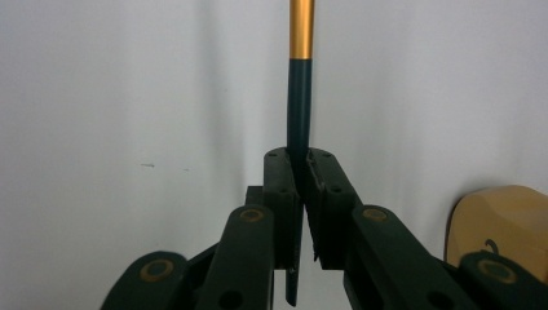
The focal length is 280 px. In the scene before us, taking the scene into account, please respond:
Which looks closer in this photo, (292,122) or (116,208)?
(292,122)

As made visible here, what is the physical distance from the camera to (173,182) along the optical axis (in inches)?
5.81

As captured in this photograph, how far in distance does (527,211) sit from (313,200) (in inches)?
5.47

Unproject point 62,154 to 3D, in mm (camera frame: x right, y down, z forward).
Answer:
(-103, -1, 136)

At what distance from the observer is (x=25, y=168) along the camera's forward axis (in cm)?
13.4

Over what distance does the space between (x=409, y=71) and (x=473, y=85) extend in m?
0.046

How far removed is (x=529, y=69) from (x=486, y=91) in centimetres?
3.4

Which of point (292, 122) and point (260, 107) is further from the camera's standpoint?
point (260, 107)

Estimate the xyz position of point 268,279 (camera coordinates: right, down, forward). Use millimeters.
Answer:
(-1, 22, 50)

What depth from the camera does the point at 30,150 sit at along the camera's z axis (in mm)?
134

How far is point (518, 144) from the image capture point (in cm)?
18.5

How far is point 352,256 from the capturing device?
0.072m

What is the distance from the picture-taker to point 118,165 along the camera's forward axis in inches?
5.58

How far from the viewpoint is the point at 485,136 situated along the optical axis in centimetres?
17.9

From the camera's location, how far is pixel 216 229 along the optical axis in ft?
0.505

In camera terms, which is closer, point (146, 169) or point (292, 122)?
point (292, 122)

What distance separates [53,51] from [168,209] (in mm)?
94

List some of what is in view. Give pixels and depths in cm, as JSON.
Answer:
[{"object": "thin dark pen", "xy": [299, 110], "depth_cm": 8.2}]
